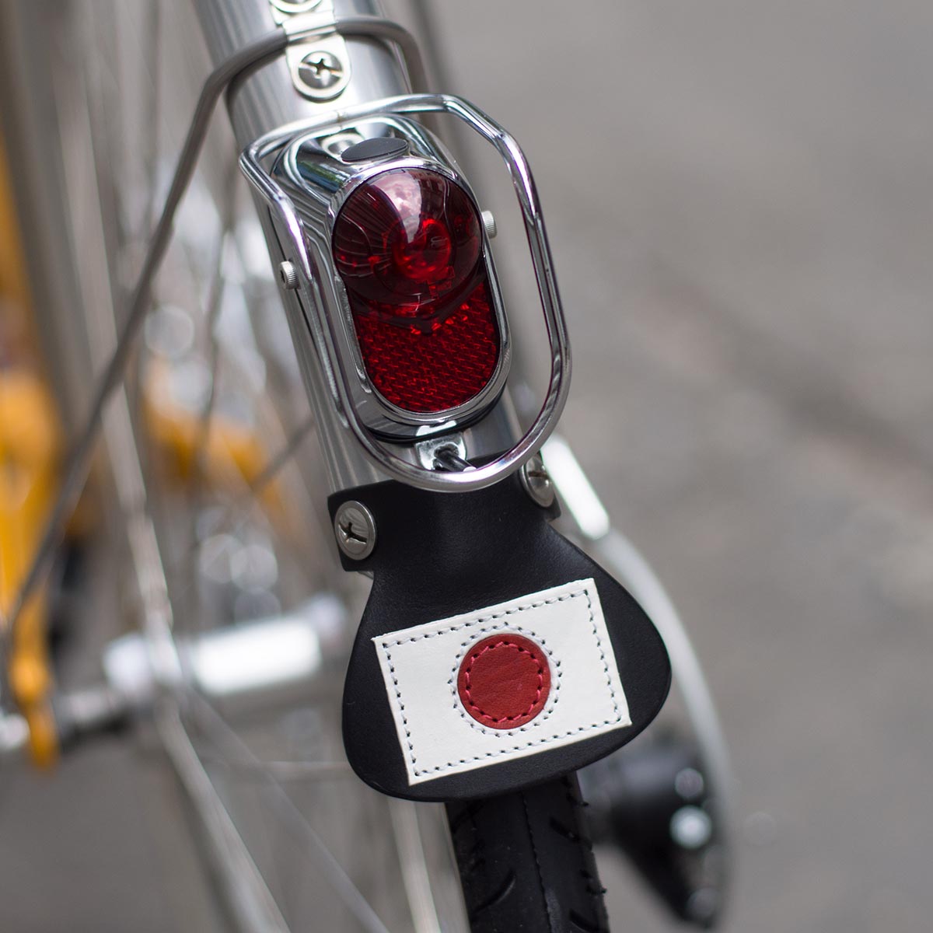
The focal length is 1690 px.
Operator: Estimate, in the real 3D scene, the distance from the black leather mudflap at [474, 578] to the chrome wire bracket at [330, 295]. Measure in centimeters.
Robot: 7.9 centimeters
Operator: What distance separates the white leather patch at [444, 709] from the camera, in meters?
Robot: 0.420 meters
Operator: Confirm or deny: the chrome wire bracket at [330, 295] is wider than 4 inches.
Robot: nope
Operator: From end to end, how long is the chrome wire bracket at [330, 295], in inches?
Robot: 3.8 inches
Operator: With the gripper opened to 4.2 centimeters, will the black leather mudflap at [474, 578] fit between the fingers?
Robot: nope
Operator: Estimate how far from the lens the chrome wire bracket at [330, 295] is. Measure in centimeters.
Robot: 40.3 centimeters
